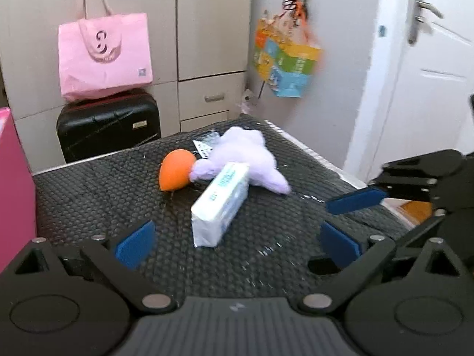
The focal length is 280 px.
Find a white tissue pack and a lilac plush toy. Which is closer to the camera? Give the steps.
White tissue pack: at (222, 198), depth ≈ 23.8 cm
Lilac plush toy: at (238, 145), depth ≈ 31.7 cm
Comparison: 23.8 < 31.7
Closer to the camera: white tissue pack
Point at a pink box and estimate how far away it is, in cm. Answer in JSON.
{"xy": [4, 223], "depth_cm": 13.9}
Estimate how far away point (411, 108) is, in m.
0.824
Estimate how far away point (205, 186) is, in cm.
31.3
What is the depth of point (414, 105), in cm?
82.5
